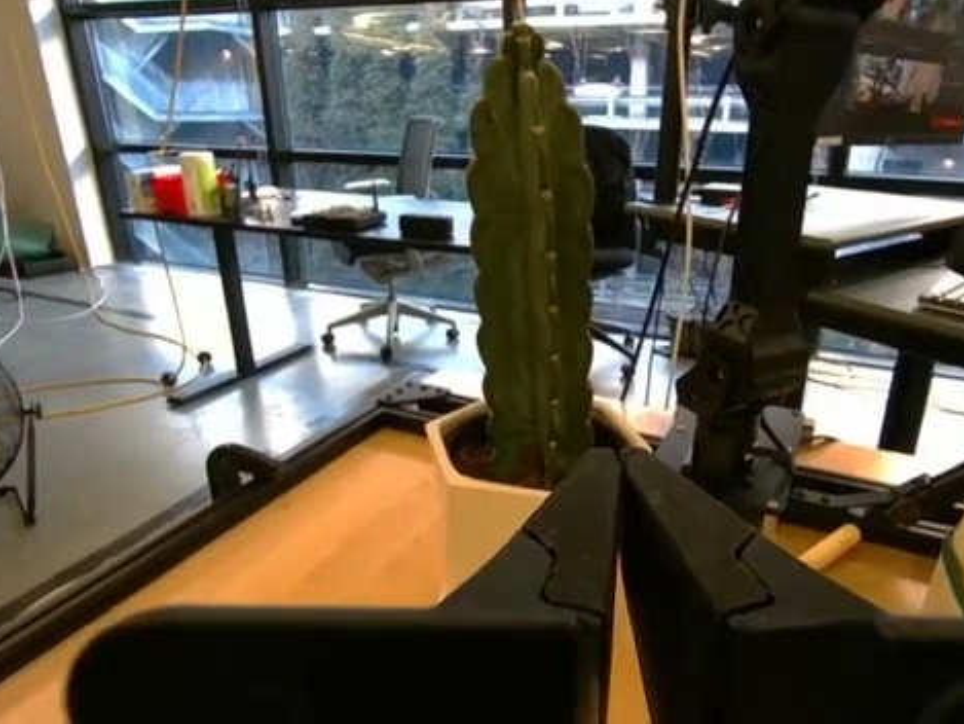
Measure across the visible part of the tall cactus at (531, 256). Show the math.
Actual size ≈ 6.7 cm
Edges: (473, 256), (592, 256)
Size in the image = 592 - 473 = 119 px
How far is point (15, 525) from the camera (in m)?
1.994
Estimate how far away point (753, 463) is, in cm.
60.9
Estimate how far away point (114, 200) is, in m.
4.441
